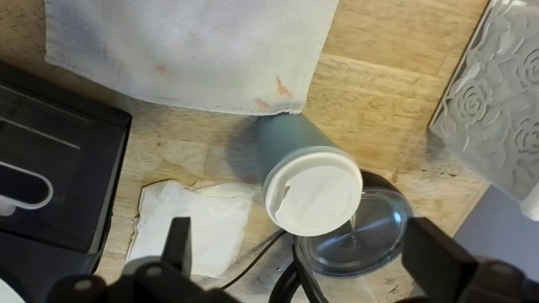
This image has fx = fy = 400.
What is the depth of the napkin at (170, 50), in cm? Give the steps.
Actual span ≈ 27.6 cm
Edges: (46, 50), (321, 50)
Apparent span = 321 − 46 = 275 px
Distance from the camera = focal length × actual span / apparent span = 400 × 27.6 / 275 = 40.1 cm
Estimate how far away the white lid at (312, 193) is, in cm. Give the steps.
Actual span ≈ 8.7 cm
Edges: (267, 212), (360, 173)
Apparent span = √((360 − 267)² + (212 − 173)²) = 101 px
Distance from the camera = focal length × actual span / apparent span = 400 × 8.7 / 101 = 34.5 cm
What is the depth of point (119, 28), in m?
0.38
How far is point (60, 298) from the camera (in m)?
0.10
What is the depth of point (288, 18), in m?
0.39
